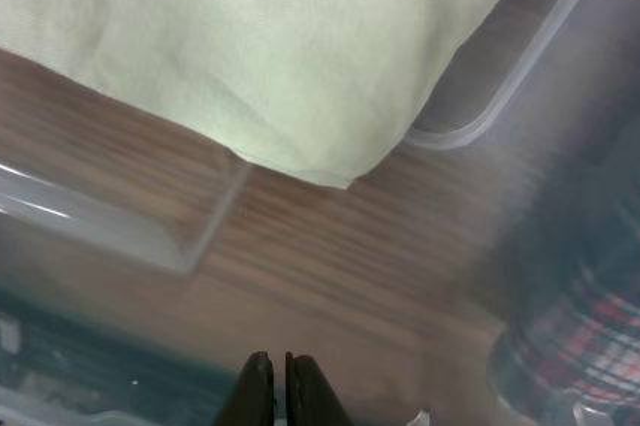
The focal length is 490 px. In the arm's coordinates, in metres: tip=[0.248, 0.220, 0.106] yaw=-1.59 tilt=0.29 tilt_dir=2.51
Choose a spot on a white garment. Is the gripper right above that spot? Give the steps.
White garment: at (275, 35)
Spot straight below the gripper: (326, 190)
Error right in the image ≈ -0.013 m
Error up in the image ≈ 0.048 m
Image right, in the arm's axes = (cos(yaw), sin(yaw)) = (cos(-1.59), sin(-1.59)) = (-0.019, -1.000)
Image up, in the arm's axes = (-sin(yaw), cos(yaw)) = (1.000, -0.019)
Move = error right · image right + error up · image up = -0.013 · (-0.019, -1.000) + 0.048 · (1.000, -0.019) = (0.048, 0.012) m
Target = tip + move = (0.248, 0.220) + (0.048, 0.012) = (0.296, 0.232) m
Distance to move = √(0.048² + 0.012²) = 0.049 m
Lined up (within 0.02 m)? 0.049 ≥ 0.02, so no
